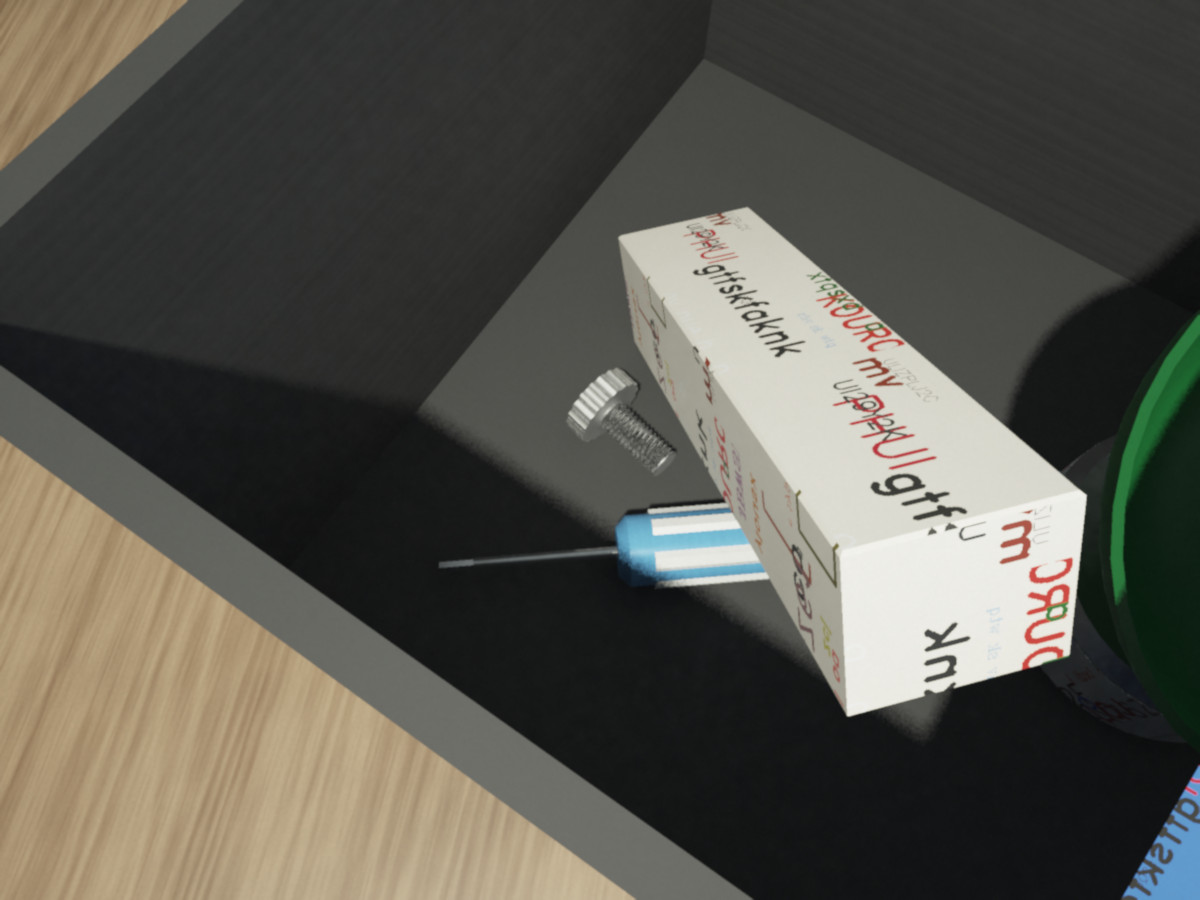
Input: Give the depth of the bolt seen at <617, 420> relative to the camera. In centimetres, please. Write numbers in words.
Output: thirty centimetres
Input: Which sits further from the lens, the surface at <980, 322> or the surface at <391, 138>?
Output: the surface at <980, 322>
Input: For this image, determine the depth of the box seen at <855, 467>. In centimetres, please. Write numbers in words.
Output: eighteen centimetres
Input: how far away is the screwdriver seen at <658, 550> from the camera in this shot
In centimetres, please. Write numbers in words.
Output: twenty-eight centimetres
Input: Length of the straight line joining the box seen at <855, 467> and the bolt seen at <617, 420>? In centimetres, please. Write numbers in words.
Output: thirteen centimetres
